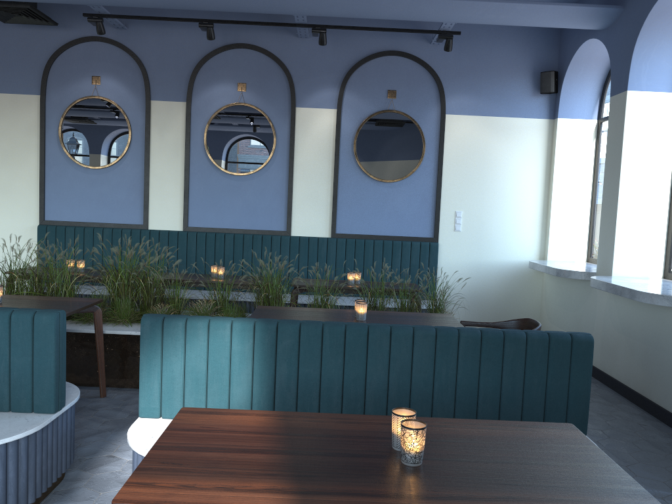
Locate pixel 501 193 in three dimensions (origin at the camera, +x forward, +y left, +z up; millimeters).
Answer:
(7007, -1995, 707)

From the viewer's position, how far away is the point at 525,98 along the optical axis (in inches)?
273

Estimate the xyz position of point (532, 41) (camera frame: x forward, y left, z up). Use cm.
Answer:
(687, -232, 249)

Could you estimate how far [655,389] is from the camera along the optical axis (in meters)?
4.57

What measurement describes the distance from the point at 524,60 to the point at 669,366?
4020mm

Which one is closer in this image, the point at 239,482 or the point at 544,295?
the point at 239,482

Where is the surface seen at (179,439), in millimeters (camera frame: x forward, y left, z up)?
(1854, 498, -597)

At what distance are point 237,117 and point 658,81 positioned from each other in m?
4.39

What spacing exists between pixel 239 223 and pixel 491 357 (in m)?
4.69

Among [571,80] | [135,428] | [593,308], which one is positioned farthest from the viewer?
[571,80]

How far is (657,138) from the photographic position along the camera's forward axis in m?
5.26

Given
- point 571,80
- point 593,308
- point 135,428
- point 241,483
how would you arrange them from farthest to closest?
point 571,80 → point 593,308 → point 135,428 → point 241,483

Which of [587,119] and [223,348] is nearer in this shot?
[223,348]

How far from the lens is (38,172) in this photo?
6.95 metres

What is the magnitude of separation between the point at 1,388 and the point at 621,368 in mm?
4730

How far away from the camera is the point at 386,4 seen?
541 centimetres

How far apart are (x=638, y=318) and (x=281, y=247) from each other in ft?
12.7

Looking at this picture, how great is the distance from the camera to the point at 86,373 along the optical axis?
4620 mm

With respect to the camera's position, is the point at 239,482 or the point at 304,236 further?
the point at 304,236

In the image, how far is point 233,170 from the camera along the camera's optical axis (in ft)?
22.8

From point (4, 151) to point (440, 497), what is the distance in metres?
7.08

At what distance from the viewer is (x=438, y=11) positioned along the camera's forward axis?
5477 mm

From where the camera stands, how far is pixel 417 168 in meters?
6.95
